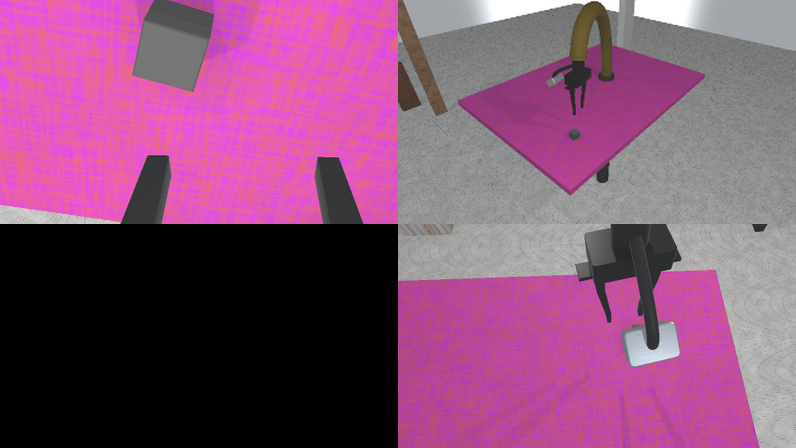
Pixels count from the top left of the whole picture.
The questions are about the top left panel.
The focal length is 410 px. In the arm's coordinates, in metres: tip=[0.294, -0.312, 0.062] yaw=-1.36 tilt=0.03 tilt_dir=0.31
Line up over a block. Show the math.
Block: at (172, 44)
Spot straight below the gripper: (245, 28)
Error right in the picture ~ -0.033 m
Error up in the picture ~ 0.005 m (measured parallel to the ground, though from here the point appears below the landing spot)
Picture right, in the arm's axes = (cos(yaw), sin(yaw)) = (cos(-1.36), sin(-1.36)) = (0.209, -0.978)
Picture up, in the arm's axes = (-sin(yaw), cos(yaw)) = (0.978, 0.209)
Move = error right * picture right + error up * picture up = -0.033 * (0.209, -0.978) + 0.005 * (0.978, 0.209) = (-0.002, 0.033) m
New position = tip + move = (0.294, -0.312) + (-0.002, 0.033) = (0.292, -0.279) m
Distance to move = sqrt((-0.002)**2 + 0.033**2) = 0.033 m
Already lined up (within 0.02 m)? 0.033 >= 0.02, so no
